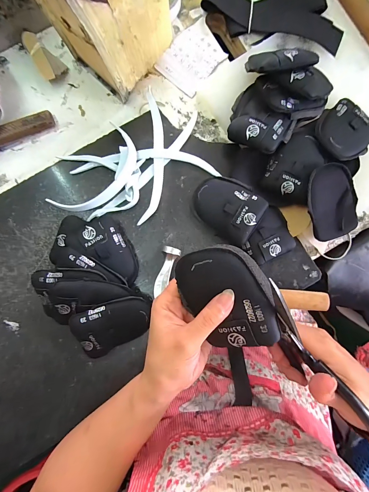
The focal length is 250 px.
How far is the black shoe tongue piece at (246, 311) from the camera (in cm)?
21.3
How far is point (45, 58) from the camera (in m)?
0.374
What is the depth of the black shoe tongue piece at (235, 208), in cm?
34.3
